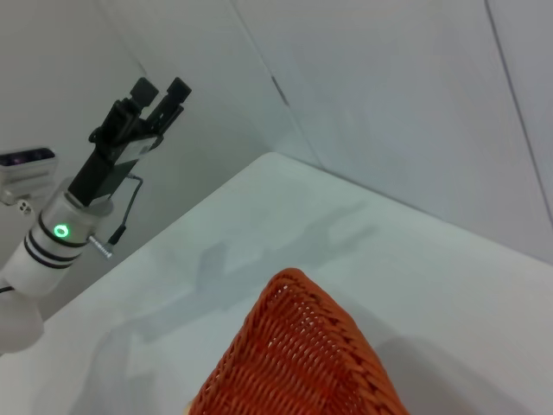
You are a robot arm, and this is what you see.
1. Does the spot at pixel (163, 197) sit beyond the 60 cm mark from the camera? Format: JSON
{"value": true}
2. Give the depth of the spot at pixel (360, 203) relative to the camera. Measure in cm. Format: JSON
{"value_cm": 67.0}
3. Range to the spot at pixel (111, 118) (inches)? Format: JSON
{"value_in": 19.1}
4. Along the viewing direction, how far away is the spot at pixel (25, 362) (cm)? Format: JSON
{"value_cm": 78.1}
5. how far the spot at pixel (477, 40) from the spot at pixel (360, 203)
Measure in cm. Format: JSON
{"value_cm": 34.7}
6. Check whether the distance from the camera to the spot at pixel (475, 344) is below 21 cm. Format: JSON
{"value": false}
